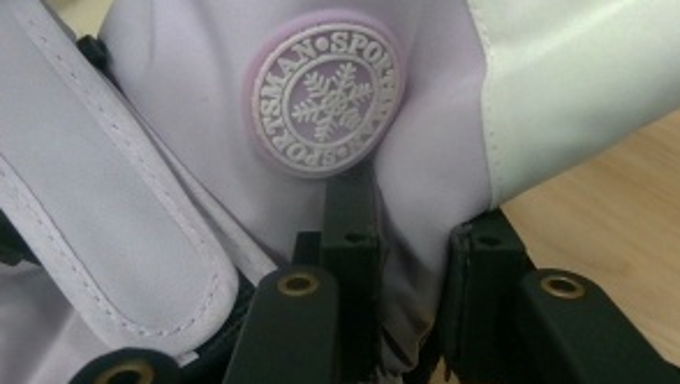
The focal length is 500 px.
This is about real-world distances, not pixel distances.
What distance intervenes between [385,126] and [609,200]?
223mm

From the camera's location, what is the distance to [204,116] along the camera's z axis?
0.08m

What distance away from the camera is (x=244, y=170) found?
0.08 m

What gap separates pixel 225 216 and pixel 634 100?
0.07 m

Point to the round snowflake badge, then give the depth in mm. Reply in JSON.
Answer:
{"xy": [324, 100], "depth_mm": 77}

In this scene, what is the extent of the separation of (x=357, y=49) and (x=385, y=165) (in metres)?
0.02

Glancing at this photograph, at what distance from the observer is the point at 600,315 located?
64 mm

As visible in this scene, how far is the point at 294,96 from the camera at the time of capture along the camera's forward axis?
76 millimetres

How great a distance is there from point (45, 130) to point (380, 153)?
0.06 meters

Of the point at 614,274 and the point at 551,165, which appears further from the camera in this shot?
the point at 614,274

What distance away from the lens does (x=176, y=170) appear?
80mm

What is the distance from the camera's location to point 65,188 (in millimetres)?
78

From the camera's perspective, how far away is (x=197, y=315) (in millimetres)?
75

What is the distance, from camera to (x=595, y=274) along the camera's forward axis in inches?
9.44

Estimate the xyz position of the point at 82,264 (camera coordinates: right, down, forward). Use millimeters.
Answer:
(-39, 11, 78)

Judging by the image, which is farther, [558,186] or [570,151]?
[558,186]

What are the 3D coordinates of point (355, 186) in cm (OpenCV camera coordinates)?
(0.2, -0.1, 8.3)
